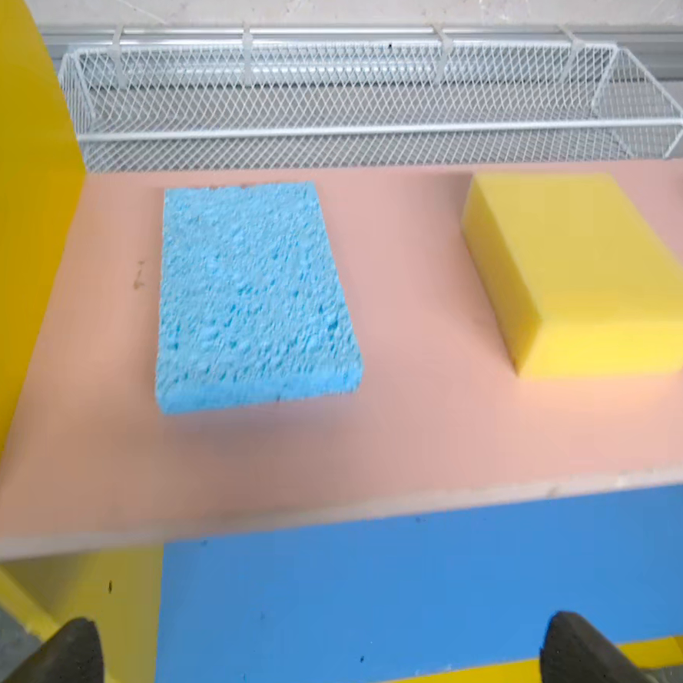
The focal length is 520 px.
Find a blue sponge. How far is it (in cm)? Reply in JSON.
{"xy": [254, 314], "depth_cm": 20.3}
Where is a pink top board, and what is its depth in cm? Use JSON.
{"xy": [449, 432], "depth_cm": 18.8}
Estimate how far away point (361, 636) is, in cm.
38.9
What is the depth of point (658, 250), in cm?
21.3
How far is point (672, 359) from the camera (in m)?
0.202
